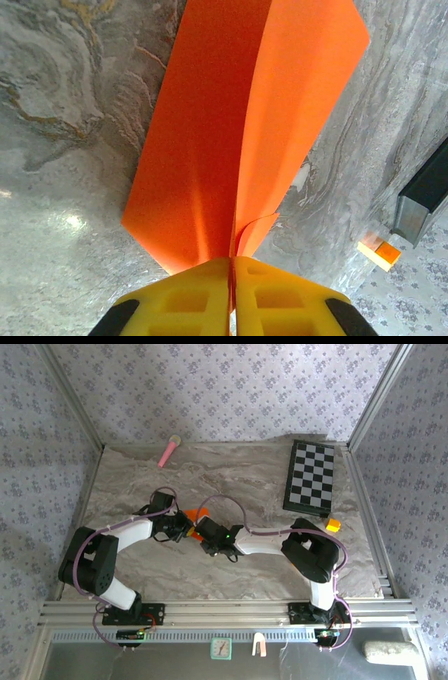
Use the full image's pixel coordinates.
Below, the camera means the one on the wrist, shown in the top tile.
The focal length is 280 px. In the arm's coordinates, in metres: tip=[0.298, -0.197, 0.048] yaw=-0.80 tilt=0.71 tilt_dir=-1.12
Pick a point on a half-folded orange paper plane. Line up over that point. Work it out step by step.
Half-folded orange paper plane: at (231, 126)
Where the gripper would land: (203, 240)
Offset right in the picture ~ 0.017 m
Offset up in the picture ~ 0.041 m
Picture right, in the arm's axes = (cos(yaw), sin(yaw)) = (cos(-0.80), sin(-0.80)) = (0.697, -0.717)
Picture up, in the arm's axes = (-sin(yaw), cos(yaw)) = (0.717, 0.697)
Move = offset right * picture right + offset up * picture up = 0.017 * (0.697, -0.717) + 0.041 * (0.717, 0.697) = (0.041, 0.016) m
Target = tip + move = (0.298, -0.197) + (0.041, 0.016) = (0.339, -0.181) m
Length of the move = sqrt(0.041**2 + 0.016**2) = 0.044 m
Lined up before moving (within 0.02 m)? 0.044 >= 0.02, so no
